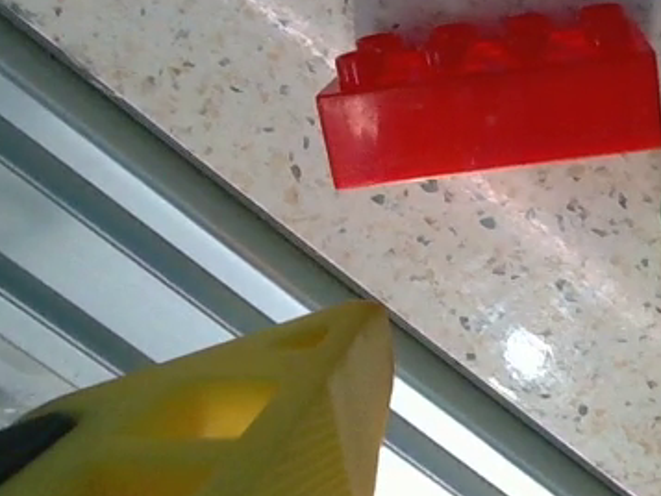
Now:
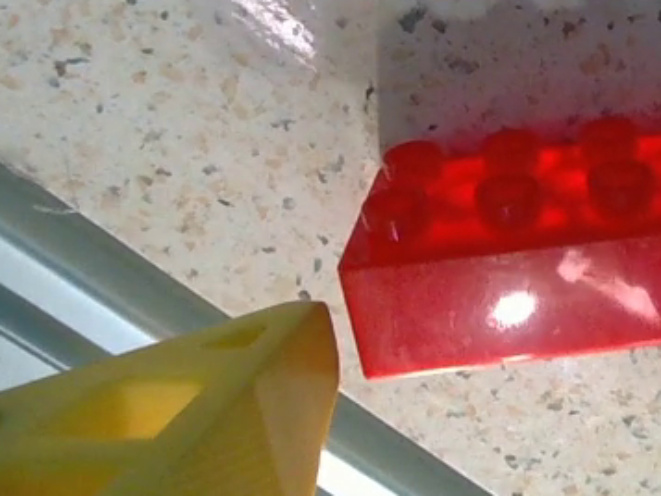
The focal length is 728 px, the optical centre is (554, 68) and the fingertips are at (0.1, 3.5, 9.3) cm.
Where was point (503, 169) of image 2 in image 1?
[443, 41]
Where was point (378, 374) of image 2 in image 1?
[345, 186]
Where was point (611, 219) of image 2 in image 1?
[517, 62]
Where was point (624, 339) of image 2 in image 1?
[530, 157]
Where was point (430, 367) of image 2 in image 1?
[384, 180]
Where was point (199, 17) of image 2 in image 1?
out of view
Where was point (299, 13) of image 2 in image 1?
out of view
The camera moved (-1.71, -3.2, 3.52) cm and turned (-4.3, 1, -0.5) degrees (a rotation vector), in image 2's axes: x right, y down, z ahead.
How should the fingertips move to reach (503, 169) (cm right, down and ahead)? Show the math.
Same point in image 1: (443, 41)
Lens distortion: small
With the camera's turn undone = (443, 41) rotated by (4.3, -1, 0.5) degrees = (430, -15)
Disparity in y = -15 - 169 = -184 px
Pixels from centre = -15 - 68 = -83 px
Depth = (focal length · move down - pixels from centre · move ahead) / disparity = (728 · (-3.2) - (-83) · 3.52) / (-184) = (-2329.6 - (-292.16)) / (-184) = -2037.44 / (-184) = 11.1 cm
Right of the camera = (x - centre x) · depth / focal length = (503 - 554) · 11.1 / 728 = -0.8 cm
Down from the camera = (y - centre y) · depth / focal length = (169 - 68) · 11.1 / 728 = 1.5 cm
Offset = (right, down, depth) - fingertips = (-0.8, 1.5, 11.1) - (0.1, 3.5, 9.3) = (-0.9, -2.0, 1.8) cm
If I closed now, would that point be between the fingertips? no
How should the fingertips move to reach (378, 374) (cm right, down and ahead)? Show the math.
Same point in image 1: (345, 186)
Lens distortion: small
With the camera's turn undone = (345, 186) rotated by (4.3, -1, 0.5) degrees = (332, 129)
Disparity in y = 129 - 374 = -245 px
Pixels from centre = 129 - 68 = 61 px
Depth = (focal length · move down - pixels from centre · move ahead) / disparity = (728 · (-3.2) - 61 · 3.52) / (-245) = (-2329.6 - 214.72) / (-245) = -2544.32 / (-245) = 10.4 cm
Right of the camera = (x - centre x) · depth / focal length = (378 - 554) · 10.4 / 728 = -2.5 cm
Down from the camera = (y - centre y) · depth / focal length = (374 - 68) · 10.4 / 728 = 4.4 cm
Offset = (right, down, depth) - fingertips = (-2.5, 4.4, 10.4) - (0.1, 3.5, 9.3) = (-2.6, 0.9, 1.1) cm
If I closed now, would that point be between the fingertips? maybe
